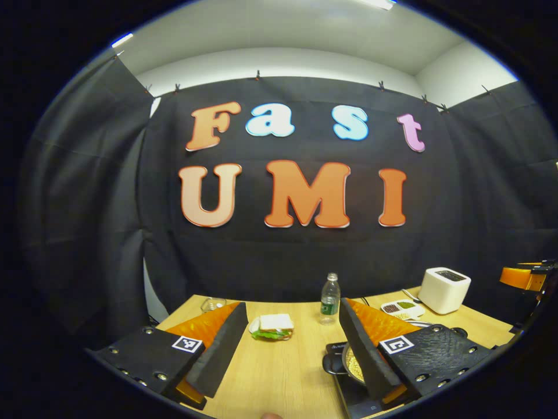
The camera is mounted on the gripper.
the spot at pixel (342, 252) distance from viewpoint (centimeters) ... 75
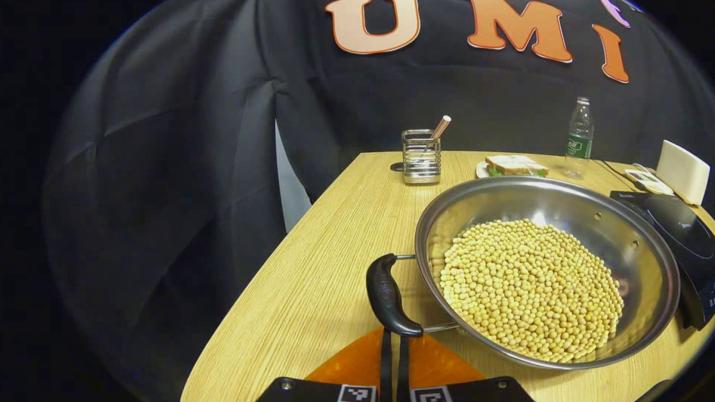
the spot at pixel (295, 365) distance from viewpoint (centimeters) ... 14
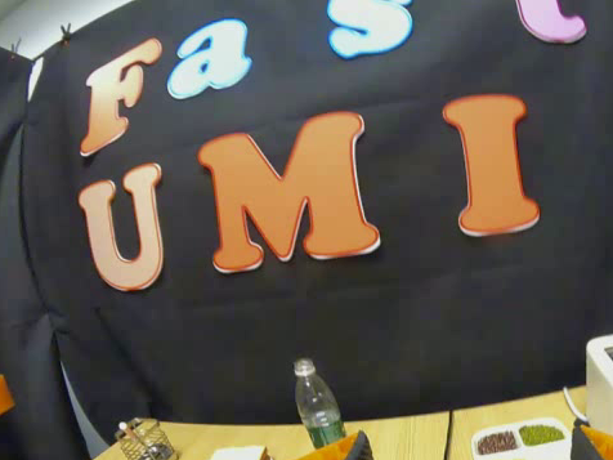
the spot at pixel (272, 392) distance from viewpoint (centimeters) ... 92
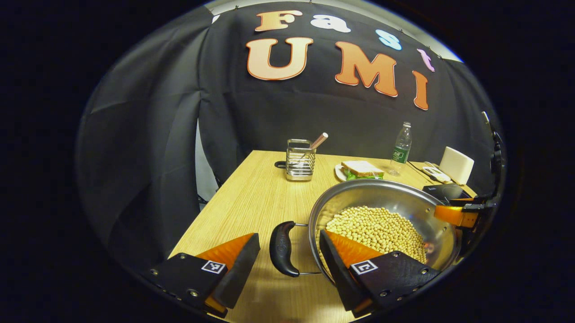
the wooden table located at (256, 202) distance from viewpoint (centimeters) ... 28
